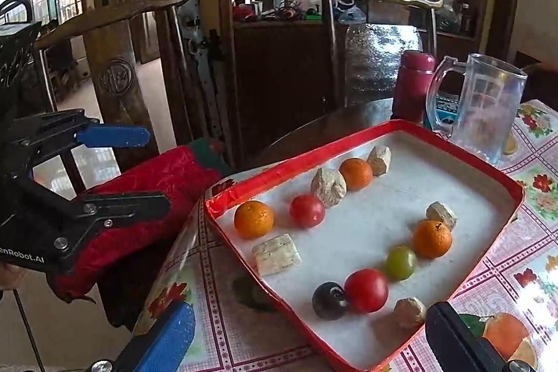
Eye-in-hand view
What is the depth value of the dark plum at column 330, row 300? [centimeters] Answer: approximately 20.9 cm
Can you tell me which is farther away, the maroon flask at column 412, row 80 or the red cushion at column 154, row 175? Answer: the red cushion
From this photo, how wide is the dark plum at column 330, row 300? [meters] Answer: approximately 0.025 m
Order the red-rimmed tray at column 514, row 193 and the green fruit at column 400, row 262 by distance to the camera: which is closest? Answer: the green fruit
